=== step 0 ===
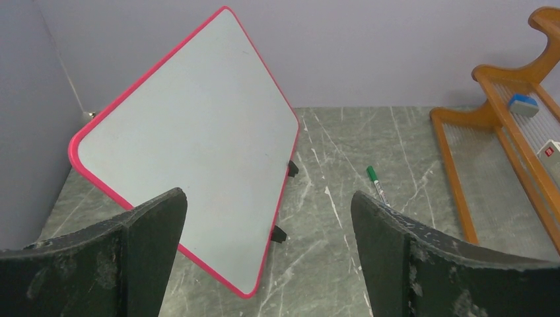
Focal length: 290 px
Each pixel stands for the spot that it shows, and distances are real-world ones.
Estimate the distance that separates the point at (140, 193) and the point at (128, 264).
0.219 meters.
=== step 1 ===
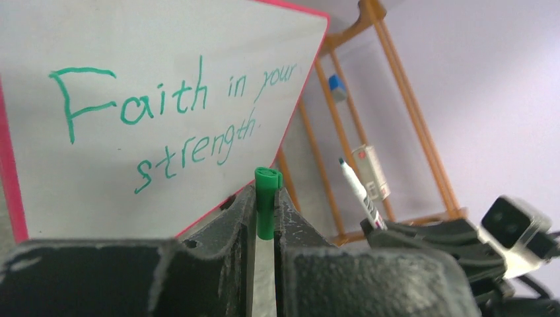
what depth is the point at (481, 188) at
0.600 meters.
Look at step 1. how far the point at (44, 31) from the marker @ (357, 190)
0.211 meters.
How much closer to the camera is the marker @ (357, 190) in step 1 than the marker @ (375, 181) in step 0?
0.387 meters.
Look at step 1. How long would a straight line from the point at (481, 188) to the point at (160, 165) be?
0.638 meters.
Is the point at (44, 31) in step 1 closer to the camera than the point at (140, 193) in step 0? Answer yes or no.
Yes.
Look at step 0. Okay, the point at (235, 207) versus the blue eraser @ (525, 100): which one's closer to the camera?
The point at (235, 207).
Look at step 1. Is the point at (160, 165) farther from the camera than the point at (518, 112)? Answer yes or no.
No.
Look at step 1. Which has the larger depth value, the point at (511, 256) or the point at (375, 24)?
The point at (375, 24).
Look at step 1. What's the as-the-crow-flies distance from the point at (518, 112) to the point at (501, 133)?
0.050 meters.
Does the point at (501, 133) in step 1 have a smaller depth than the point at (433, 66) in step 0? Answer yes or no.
Yes.
